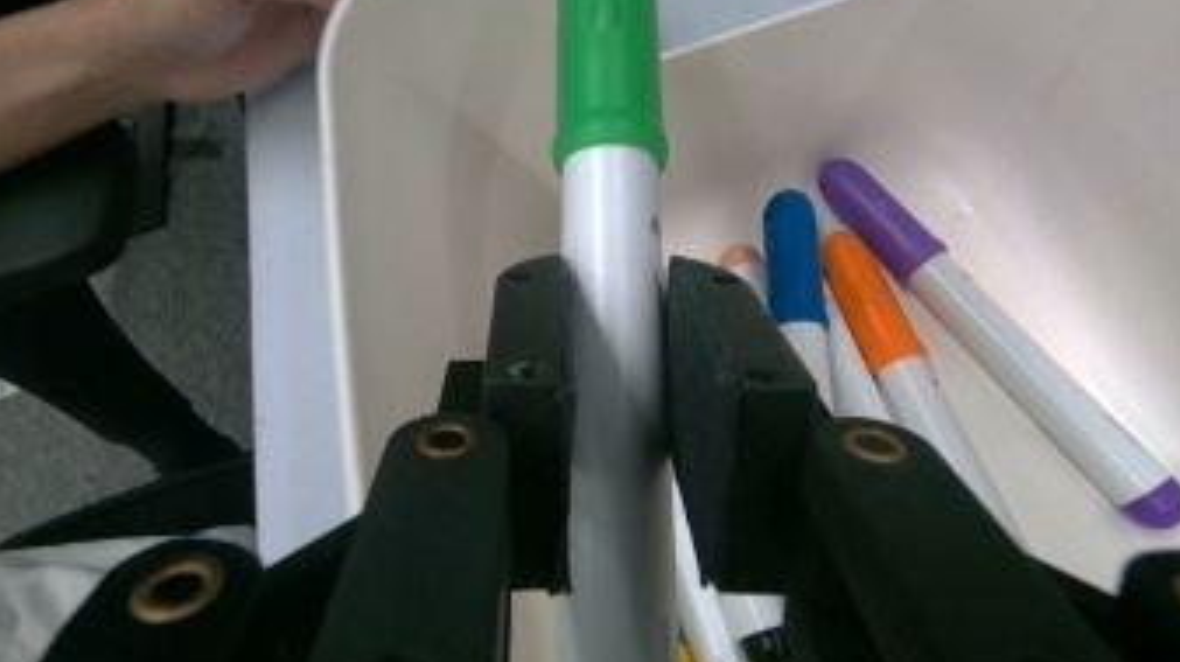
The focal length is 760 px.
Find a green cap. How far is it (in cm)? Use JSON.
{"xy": [604, 138], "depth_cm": 11.6}
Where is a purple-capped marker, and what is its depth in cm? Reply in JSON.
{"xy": [1003, 359], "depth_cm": 22.3}
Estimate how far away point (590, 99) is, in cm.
12.1
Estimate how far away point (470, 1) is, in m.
0.17
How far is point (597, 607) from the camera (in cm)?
8.6
